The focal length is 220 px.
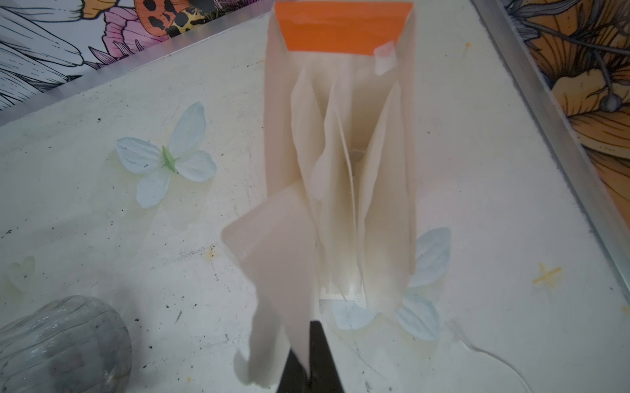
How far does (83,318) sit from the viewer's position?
0.591 ft

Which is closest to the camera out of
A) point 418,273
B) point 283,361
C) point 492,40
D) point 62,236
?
point 283,361

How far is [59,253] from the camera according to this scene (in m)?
0.228

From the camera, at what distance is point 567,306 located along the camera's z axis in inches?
6.73

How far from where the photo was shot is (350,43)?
89mm

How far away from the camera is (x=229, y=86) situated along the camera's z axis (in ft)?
0.769

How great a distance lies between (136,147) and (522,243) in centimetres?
37.5

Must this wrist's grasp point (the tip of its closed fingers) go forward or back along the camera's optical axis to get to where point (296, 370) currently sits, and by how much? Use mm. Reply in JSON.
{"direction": "back", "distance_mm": 27}

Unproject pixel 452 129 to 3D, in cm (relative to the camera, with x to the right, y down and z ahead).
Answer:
(13.1, -6.7, 20.1)

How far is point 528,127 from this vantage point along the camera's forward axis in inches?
7.65

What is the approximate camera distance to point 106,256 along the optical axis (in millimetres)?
221

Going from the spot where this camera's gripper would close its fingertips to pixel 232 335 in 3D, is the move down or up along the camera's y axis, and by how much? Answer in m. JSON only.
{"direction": "down", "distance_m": 0.055}

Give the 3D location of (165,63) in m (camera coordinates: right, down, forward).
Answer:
(-0.161, -0.153, 0.248)

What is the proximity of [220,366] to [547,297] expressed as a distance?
273 mm

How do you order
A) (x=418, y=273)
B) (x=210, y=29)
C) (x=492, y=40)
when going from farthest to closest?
(x=210, y=29), (x=492, y=40), (x=418, y=273)

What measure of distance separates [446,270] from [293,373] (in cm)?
16.8

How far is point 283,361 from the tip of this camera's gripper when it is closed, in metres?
0.093

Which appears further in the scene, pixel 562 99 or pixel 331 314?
pixel 562 99

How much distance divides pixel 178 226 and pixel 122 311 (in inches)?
3.58

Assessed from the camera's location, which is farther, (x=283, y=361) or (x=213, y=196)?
(x=213, y=196)

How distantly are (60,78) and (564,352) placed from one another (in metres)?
0.577

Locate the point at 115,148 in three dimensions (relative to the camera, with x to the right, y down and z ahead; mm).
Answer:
(-210, -61, 239)

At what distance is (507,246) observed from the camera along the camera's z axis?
182mm

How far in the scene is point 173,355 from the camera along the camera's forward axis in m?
0.199

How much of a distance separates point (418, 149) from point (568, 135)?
18.1 centimetres

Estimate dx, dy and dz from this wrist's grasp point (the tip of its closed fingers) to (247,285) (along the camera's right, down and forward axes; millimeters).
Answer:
(-54, 15, 106)

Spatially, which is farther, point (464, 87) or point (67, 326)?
point (464, 87)
